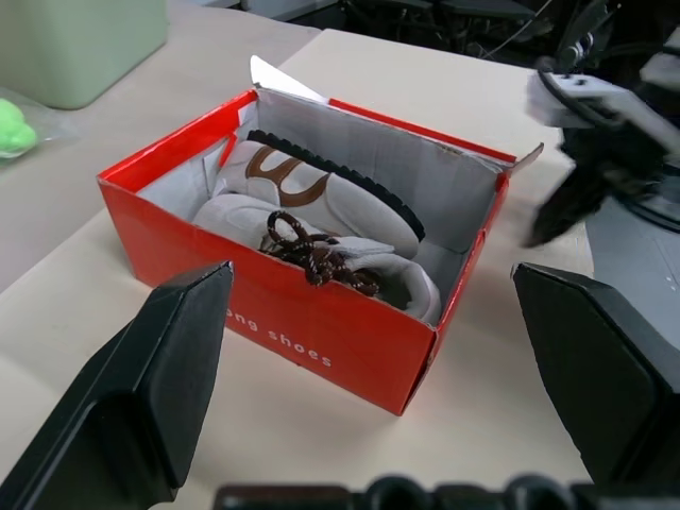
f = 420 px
> Give me the direct distance from pixel [150, 176] to the shoes at [320, 219]. [centimetres] Just the number. Don't guess: give missing if it isn't shown.
10.7
